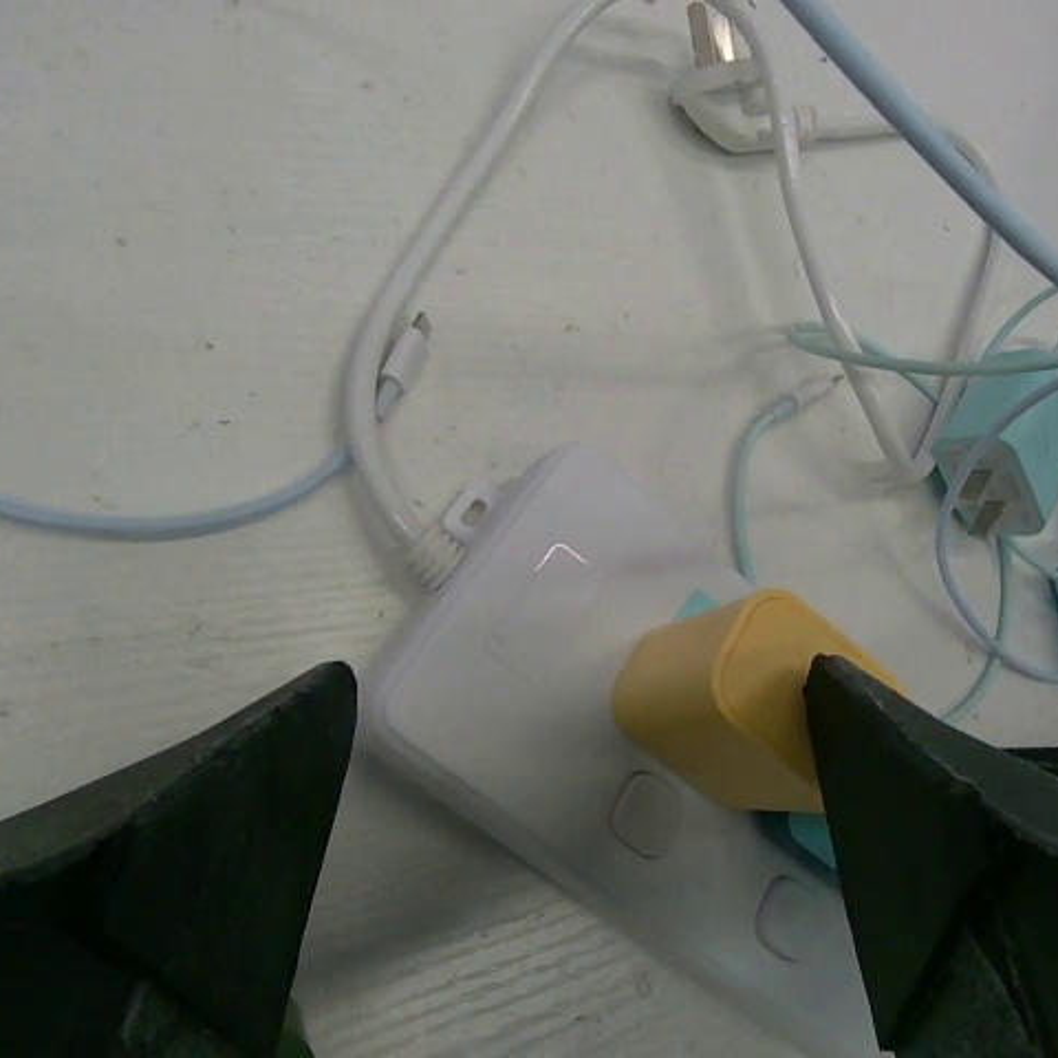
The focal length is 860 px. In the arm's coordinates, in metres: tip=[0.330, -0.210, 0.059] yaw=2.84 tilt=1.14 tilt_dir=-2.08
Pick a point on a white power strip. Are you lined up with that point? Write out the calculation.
White power strip: pixel (490, 688)
Going straight down, the gripper lands at: (532, 689)
Error right in the image ≈ -0.009 m
Error up in the image ≈ 0.000 m
Image right, in the arm's axes = (cos(yaw), sin(yaw)) = (cos(2.84), sin(2.84)) = (-0.955, 0.297)
Image up, in the arm's axes = (-sin(yaw), cos(yaw)) = (-0.297, -0.955)
Move = error right × image right + error up × image up = -0.009 × (-0.955, 0.297) + 0.000 × (-0.297, -0.955) = (0.009, -0.003) m
New position = tip + move = (0.330, -0.210) + (0.009, -0.003) = (0.339, -0.213) m
Distance to move = √(0.009² + (-0.003)²) = 0.009 m
Lined up (within 0.02 m)? 0.009 < 0.02, so yes
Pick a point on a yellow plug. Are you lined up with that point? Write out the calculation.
Yellow plug: pixel (710, 684)
Going straight down, the gripper lands at: (532, 689)
Error right in the image ≈ 0.018 m
Error up in the image ≈ -0.001 m
Image right, in the arm's axes = (cos(yaw), sin(yaw)) = (cos(2.84), sin(2.84)) = (-0.955, 0.297)
Image up, in the arm's axes = (-sin(yaw), cos(yaw)) = (-0.297, -0.955)
Move = error right × image right + error up × image up = 0.018 × (-0.955, 0.297) + (-0.001) × (-0.297, -0.955) = (-0.017, 0.006) m
New position = tip + move = (0.330, -0.210) + (-0.017, 0.006) = (0.313, -0.204) m
Distance to move = √((-0.017)² + 0.006²) = 0.018 m
Lined up (within 0.02 m)? 0.018 < 0.02, so yes
